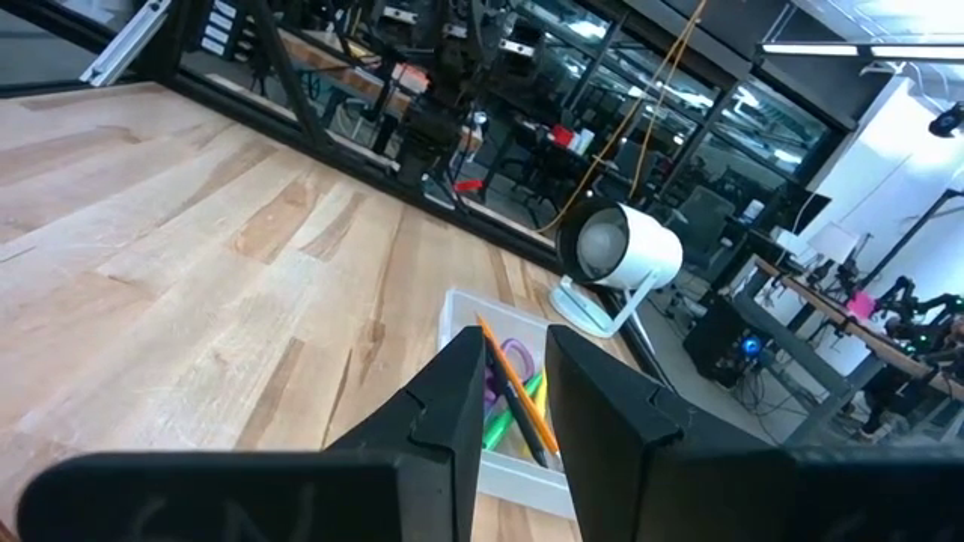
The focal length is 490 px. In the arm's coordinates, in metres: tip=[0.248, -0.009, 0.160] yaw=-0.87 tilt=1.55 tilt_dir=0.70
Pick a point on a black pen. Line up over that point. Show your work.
Black pen: at (514, 401)
Where the gripper would land: below the image
Error right in the image ≈ 0.093 m
Error up in the image ≈ 0.229 m
Image right, in the arm's axes = (cos(yaw), sin(yaw)) = (cos(-0.87), sin(-0.87)) = (0.645, -0.764)
Image up, in the arm's axes = (-sin(yaw), cos(yaw)) = (0.764, 0.645)
Move = error right × image right + error up × image up = 0.093 × (0.645, -0.764) + 0.229 × (0.764, 0.645) = (0.235, 0.077) m
Goal = tip + move = (0.248, -0.009) + (0.235, 0.077) = (0.483, 0.068) m
Distance to move = √(0.235² + 0.077²) = 0.247 m
Already lined up (within 0.02 m)? 0.247 ≥ 0.02, so no
